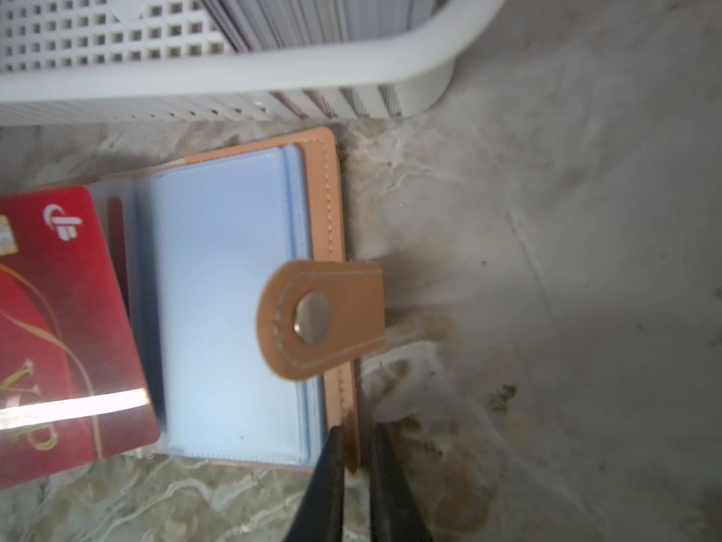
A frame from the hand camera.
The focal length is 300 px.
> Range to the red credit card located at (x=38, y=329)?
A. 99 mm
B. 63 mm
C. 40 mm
A.
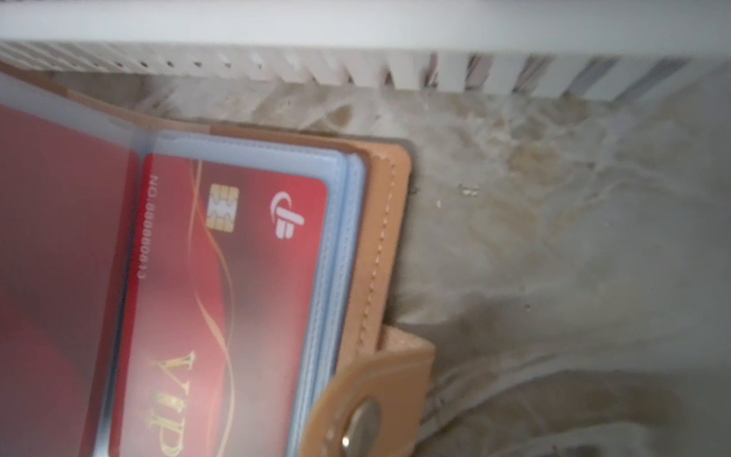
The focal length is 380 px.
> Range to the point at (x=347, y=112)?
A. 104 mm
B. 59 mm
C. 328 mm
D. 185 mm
A.
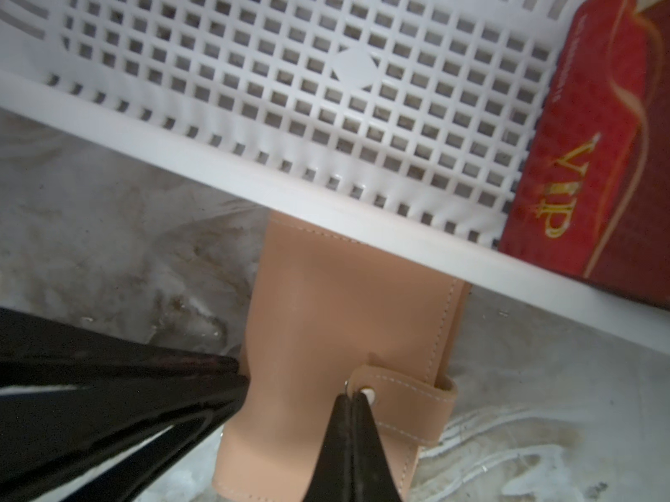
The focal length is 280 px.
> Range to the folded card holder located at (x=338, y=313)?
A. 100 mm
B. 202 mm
A.
